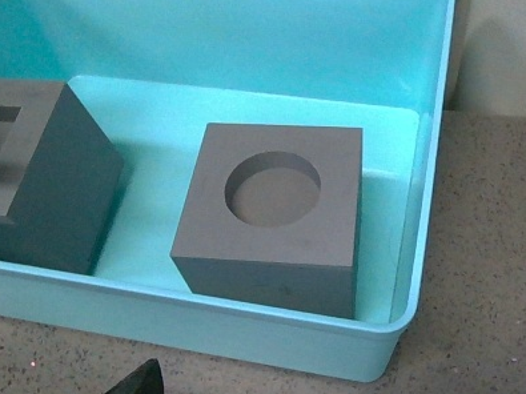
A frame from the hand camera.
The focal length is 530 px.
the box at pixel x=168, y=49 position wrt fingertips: left by 13cm; up by 0cm; forward by 36cm
